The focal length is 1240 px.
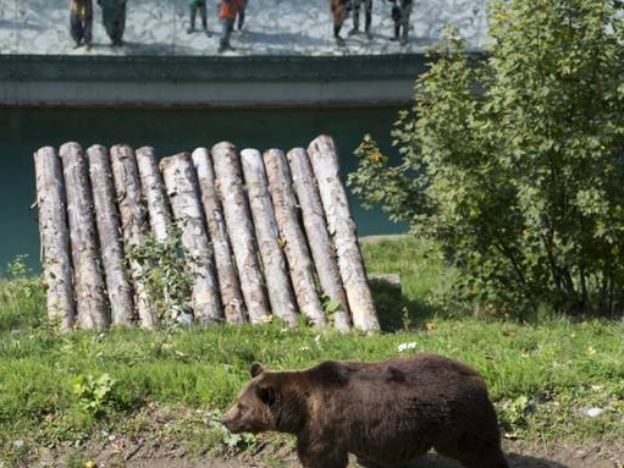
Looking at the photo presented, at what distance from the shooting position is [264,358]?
932cm

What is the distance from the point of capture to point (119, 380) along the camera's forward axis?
8587 millimetres

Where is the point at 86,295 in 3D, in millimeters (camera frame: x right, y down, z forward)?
(-2033, 549, 11153)

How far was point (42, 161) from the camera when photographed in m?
12.4

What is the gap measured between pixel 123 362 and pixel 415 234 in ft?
12.2

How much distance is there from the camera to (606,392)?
28.0 feet

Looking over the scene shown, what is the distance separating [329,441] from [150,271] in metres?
3.04

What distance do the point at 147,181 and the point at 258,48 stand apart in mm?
15484

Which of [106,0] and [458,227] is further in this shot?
[106,0]

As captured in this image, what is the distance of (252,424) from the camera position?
24.1 feet

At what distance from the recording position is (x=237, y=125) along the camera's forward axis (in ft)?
82.4

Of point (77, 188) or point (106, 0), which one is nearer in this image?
point (77, 188)

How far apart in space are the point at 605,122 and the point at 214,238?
3683mm

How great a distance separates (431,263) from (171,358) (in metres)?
5.03

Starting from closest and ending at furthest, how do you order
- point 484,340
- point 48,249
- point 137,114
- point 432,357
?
point 432,357
point 484,340
point 48,249
point 137,114

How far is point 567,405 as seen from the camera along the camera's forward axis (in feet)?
27.8

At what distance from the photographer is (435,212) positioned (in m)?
12.0

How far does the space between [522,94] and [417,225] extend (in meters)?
1.77

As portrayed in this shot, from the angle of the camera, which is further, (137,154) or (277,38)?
(277,38)

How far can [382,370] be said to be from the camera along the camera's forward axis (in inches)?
293

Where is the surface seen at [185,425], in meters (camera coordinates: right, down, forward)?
(-0.85, 1.28, 8.28)

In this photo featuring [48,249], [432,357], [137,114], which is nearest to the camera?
[432,357]

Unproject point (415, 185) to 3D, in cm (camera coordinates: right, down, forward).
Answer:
(100, -47, 1201)
